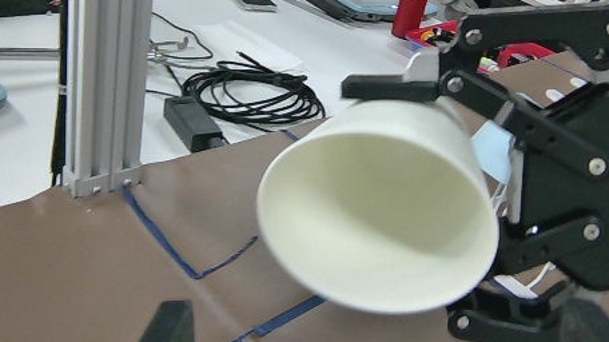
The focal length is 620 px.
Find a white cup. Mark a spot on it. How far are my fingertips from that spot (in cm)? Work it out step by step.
Where the fingertips would meet: pixel (383, 314), depth ≈ 16.0 cm
White cup: pixel (378, 217), depth ≈ 25.4 cm
Forward = object depth − fingertip depth = 25.4 − 16.0 = 9.4 cm
Right of the fingertips ≈ 0.5 cm
Down from the fingertips ≈ -0.6 cm
Total distance = √(forward² + right² + down²) = √(9.4² + 0.5² + (-0.6)²) = 9.4 cm
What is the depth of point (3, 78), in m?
0.894
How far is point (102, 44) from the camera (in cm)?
51.6
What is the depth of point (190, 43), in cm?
114.3
